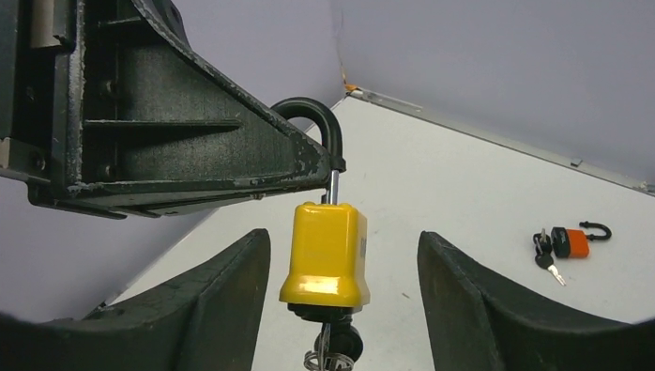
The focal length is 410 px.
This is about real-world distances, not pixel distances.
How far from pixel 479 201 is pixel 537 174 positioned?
119mm

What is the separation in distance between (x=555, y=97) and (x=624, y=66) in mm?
113

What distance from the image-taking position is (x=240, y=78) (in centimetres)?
76.8

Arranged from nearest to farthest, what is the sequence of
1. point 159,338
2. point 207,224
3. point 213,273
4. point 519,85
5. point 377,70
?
point 159,338, point 213,273, point 519,85, point 207,224, point 377,70

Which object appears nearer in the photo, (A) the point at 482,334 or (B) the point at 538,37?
(A) the point at 482,334

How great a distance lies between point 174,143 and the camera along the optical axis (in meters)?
0.142

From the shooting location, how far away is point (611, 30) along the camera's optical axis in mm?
533

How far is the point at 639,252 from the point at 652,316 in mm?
97

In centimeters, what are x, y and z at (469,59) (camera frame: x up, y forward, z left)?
(22.5, 71.6, -25.5)

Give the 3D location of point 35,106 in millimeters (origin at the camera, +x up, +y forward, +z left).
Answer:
(25, 133, 92)

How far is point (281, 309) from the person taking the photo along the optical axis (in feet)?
1.985

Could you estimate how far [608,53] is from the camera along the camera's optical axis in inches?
21.79

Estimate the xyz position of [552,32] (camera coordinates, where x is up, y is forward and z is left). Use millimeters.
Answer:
(229, 588, -336)

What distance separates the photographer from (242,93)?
5.54 inches

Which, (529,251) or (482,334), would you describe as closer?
(482,334)

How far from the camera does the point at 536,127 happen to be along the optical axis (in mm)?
711

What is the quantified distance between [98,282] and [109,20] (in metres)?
0.677

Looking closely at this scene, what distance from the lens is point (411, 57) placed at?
0.807 metres

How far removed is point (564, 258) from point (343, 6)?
0.626 meters

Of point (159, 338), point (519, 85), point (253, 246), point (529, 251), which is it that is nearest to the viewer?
point (159, 338)

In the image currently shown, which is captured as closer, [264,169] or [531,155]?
[264,169]

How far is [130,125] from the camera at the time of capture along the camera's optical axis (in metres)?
0.137

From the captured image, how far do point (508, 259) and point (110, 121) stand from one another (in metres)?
0.574
